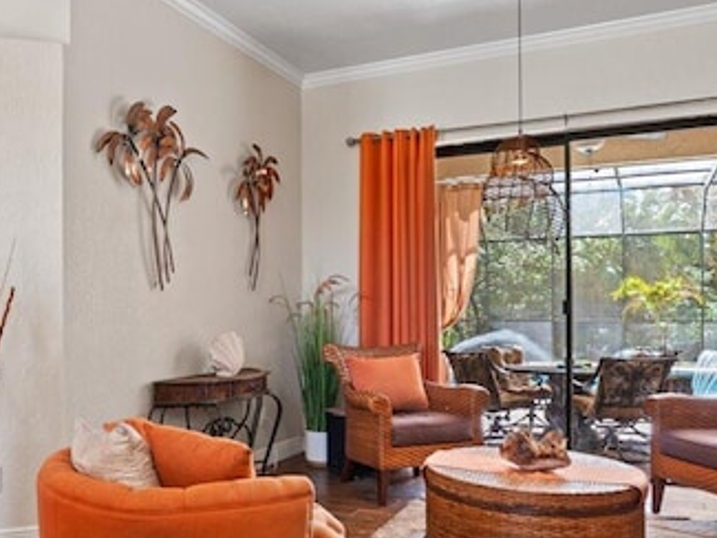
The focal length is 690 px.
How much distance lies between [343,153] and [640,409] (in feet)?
9.50

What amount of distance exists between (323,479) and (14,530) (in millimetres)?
2196

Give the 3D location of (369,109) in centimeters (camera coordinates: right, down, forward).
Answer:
(5, -128, 570)

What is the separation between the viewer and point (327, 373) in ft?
17.2

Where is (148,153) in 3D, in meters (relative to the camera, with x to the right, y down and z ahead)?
(-1.21, -0.66, 3.86)

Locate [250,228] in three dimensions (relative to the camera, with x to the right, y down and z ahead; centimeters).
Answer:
(-81, -30, 500)

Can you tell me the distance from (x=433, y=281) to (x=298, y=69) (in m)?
2.02

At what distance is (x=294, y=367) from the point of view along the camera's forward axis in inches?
219

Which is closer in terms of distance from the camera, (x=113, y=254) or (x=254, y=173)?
(x=113, y=254)

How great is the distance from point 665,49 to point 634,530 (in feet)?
11.0

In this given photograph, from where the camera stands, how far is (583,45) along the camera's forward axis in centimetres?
521

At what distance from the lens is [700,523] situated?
13.4 feet

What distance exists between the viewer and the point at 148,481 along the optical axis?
2185 millimetres

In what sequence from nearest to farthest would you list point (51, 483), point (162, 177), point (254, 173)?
1. point (51, 483)
2. point (162, 177)
3. point (254, 173)

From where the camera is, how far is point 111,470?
213 cm

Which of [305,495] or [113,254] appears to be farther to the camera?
[113,254]

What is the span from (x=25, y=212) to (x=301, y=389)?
290 centimetres

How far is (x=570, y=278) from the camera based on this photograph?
211 inches

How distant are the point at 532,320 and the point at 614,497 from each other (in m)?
2.55

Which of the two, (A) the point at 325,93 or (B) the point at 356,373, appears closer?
(B) the point at 356,373

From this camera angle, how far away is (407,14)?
4.72 meters

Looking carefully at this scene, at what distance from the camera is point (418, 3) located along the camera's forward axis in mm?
4556

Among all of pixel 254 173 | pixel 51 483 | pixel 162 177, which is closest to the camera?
pixel 51 483
